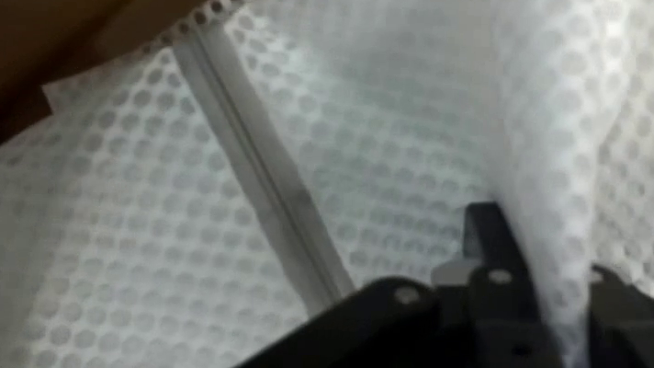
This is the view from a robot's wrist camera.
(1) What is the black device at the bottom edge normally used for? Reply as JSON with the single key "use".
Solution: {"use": "gripping and holding objects"}
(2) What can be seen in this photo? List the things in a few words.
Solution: White dotted mesh fabric, grey zipper-like strip, black gripper, brown surface
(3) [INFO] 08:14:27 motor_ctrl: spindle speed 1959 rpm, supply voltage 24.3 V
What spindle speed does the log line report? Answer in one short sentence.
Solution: The log line reports a spindle speed of 1959 rpm.
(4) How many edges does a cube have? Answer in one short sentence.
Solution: A cube has 12 edges.
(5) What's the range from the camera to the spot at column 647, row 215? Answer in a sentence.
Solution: Along the camera's viewing axis, the spot at column 647, row 215 is 16 cm out.
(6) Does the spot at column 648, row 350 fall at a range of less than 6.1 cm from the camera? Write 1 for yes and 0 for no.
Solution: 0
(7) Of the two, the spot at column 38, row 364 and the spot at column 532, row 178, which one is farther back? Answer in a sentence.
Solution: Given the spot at column 38, row 364 and the spot at column 532, row 178, the farther one from the lens is the spot at column 38, row 364.
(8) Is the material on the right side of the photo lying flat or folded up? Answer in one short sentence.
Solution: It is folded up.
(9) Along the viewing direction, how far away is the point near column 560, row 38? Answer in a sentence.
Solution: The image puts the point near column 560, row 38 at a depth of 13 cm.
